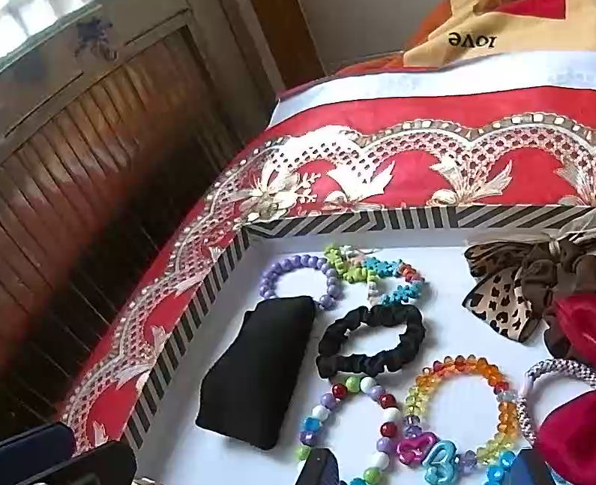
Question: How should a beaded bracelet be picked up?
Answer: Grip it gently by a few beads and lift slowly so the string isn't overstretched.

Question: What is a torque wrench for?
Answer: It tightens a bolt or nut to a set amount of torque.

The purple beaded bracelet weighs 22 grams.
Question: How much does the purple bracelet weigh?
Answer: The purple bracelet weighs 22 grams.

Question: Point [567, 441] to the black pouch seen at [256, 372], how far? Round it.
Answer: 18 centimeters

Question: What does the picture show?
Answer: A shallow white tray with a striped rim holds beaded bracelets, hair accessories and a folded black item, on a red cloth with ornate gold and white trim.

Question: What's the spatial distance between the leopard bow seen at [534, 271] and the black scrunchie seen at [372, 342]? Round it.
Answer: 11 centimeters

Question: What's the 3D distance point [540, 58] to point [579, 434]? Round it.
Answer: 37 centimeters

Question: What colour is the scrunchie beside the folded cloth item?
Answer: Black

